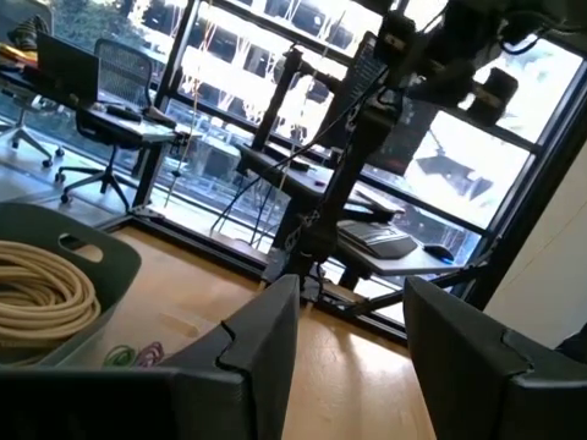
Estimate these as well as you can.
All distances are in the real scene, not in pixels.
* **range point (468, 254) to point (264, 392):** 150.9 in
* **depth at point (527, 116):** 131.5 in
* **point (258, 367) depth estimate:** 2.5 in
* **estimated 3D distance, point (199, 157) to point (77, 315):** 129.0 in
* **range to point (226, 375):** 2.2 in
